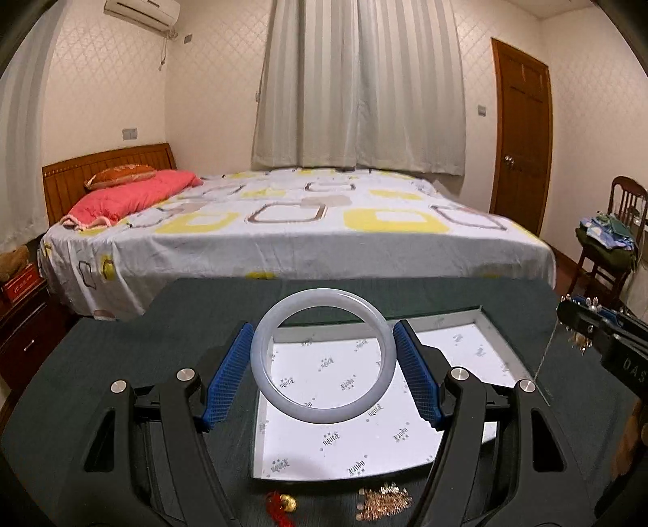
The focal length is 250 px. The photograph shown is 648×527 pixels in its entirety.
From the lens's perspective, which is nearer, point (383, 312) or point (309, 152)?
point (383, 312)

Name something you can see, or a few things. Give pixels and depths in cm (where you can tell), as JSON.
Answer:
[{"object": "gold bead", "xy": [289, 503]}, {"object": "pale white jade bangle", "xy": [263, 361]}, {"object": "gold brooch", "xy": [383, 503]}, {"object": "open shallow box", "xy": [492, 337], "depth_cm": 30.0}, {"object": "bed", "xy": [284, 227], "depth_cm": 59.0}]

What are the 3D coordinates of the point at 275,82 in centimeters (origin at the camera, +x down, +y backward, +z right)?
(-132.7, -148.1, -36.7)

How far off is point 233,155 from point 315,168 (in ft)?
2.265

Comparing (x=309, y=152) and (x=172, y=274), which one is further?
(x=309, y=152)

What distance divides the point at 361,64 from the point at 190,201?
1.538 meters

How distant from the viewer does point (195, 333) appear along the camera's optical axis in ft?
1.127

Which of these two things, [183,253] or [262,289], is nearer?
[262,289]

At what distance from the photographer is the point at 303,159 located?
5.666 feet

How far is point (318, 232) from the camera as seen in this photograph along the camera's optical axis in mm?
546

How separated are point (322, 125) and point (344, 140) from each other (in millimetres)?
198

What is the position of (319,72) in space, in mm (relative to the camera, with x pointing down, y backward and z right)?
(-1372, -1429, -39)

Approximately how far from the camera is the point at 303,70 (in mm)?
1417

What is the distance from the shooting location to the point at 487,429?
184 millimetres

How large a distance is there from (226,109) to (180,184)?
852mm

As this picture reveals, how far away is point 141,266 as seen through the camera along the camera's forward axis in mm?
571

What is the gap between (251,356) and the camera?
0.351 ft

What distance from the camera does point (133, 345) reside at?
297mm
